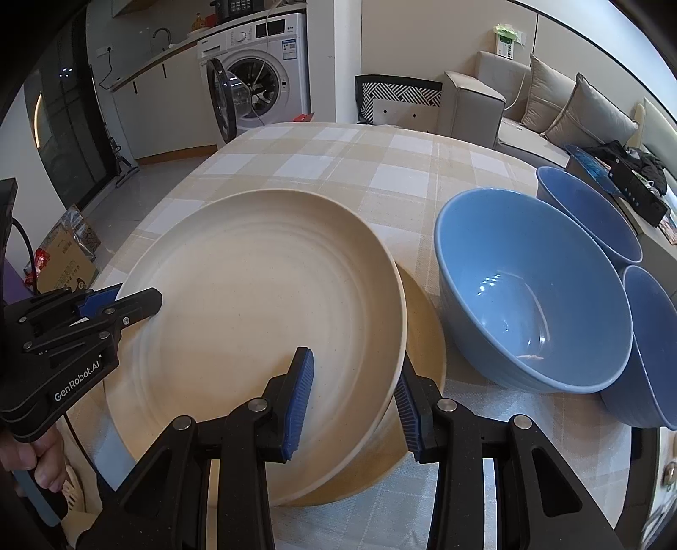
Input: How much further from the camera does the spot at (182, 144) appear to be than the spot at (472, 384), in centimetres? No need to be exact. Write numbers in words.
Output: one hundred twenty centimetres
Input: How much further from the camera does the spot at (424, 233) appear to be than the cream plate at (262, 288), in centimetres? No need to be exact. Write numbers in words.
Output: eleven centimetres
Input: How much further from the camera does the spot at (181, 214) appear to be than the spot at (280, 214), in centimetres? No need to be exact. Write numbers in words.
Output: thirteen centimetres
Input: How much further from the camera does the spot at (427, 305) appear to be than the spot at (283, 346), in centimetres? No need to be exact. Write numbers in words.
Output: three centimetres
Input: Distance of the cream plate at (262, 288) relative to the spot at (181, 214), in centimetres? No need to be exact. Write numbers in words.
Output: twenty-six centimetres
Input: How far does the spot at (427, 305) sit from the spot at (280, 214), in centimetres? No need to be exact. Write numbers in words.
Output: twelve centimetres
